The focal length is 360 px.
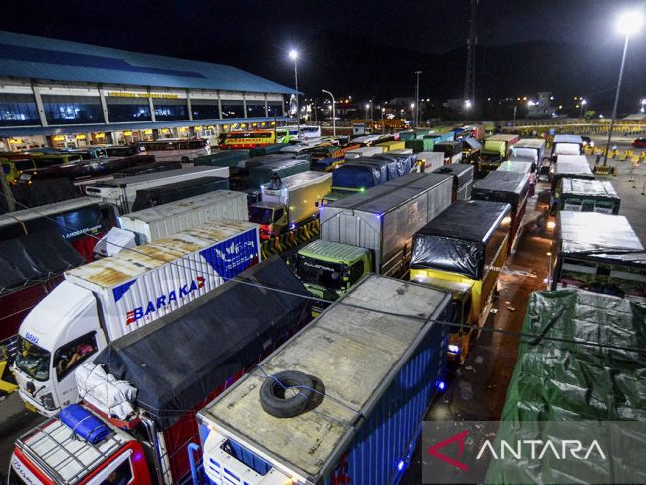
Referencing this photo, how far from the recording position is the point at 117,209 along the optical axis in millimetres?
18232

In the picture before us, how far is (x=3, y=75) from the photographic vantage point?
3798cm

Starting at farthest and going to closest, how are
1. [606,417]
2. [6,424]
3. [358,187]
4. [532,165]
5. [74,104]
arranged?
[74,104] > [532,165] > [358,187] > [6,424] > [606,417]

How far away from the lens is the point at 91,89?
160 ft

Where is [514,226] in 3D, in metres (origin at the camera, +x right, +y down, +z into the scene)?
(9.05, -0.75, 17.17)

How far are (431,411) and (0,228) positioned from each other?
653 inches

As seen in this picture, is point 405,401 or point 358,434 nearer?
point 358,434

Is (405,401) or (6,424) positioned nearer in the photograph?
(405,401)

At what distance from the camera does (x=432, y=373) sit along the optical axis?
315 inches

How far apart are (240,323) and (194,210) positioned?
27.7 ft

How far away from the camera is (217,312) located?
8335 millimetres

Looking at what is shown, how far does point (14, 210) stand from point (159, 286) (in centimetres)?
1319

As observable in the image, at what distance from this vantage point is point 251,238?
12.5m

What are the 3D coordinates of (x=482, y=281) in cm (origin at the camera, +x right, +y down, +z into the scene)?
(461, 113, 1046)

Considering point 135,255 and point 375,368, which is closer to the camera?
point 375,368

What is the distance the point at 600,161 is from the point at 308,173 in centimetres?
3800

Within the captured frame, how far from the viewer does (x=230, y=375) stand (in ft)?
25.4

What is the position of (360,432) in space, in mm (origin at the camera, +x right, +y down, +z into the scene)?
(533, 2707, 5075)

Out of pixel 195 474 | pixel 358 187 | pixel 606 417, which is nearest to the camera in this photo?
pixel 606 417

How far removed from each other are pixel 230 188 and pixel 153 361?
2199 centimetres

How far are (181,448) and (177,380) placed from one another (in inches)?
53.4

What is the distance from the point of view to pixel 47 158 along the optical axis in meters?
33.1

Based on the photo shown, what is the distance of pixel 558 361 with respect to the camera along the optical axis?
566 cm
